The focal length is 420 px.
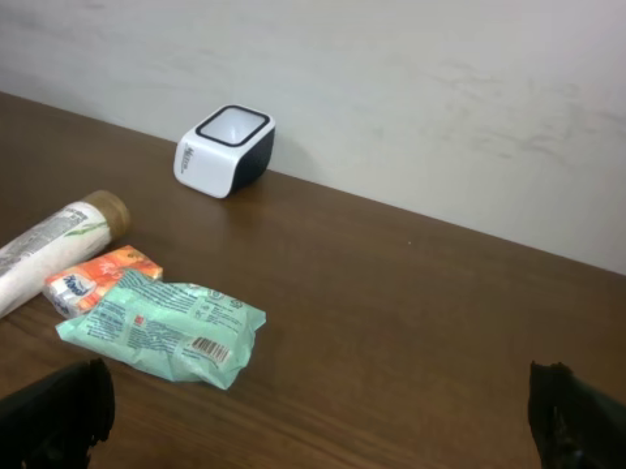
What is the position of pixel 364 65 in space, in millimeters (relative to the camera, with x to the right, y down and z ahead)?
(67, -219, 547)

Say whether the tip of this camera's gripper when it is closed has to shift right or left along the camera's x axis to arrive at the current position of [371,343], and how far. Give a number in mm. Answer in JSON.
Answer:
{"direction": "right", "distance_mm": 50}

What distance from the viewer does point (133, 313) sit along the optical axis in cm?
28.8

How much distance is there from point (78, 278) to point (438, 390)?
0.29 m

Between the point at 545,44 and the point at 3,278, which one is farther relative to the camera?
the point at 545,44

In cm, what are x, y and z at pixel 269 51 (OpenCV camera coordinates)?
(-6.0, -24.9, 57.3)

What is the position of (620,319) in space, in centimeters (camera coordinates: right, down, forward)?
(34.3, 9.5, 47.2)

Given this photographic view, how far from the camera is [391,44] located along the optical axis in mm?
527

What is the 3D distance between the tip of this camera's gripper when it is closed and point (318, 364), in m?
0.24

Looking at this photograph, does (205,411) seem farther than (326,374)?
No

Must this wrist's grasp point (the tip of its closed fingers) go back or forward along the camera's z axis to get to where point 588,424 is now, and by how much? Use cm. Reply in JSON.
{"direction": "back", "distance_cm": 2.1}

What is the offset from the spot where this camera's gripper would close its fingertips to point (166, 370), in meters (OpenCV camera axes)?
(-0.096, 0.056, 0.184)

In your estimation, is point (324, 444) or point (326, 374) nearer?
point (324, 444)

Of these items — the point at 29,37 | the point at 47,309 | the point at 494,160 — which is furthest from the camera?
the point at 29,37

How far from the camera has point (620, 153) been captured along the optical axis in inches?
20.01

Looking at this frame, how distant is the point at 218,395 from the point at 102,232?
183 millimetres

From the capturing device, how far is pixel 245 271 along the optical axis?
0.41 m

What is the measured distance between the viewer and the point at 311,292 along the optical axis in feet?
1.33

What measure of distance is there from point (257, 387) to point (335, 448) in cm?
6.7

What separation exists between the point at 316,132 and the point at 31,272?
15.88 inches

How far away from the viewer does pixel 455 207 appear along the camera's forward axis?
1.963ft

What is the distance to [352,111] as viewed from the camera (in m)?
0.58

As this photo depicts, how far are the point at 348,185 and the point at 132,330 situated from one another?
1.343 feet

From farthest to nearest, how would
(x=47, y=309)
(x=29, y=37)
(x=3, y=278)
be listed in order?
(x=29, y=37) > (x=47, y=309) > (x=3, y=278)

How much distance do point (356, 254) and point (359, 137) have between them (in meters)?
0.19

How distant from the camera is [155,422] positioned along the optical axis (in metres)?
0.26

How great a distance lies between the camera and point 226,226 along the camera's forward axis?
0.48m
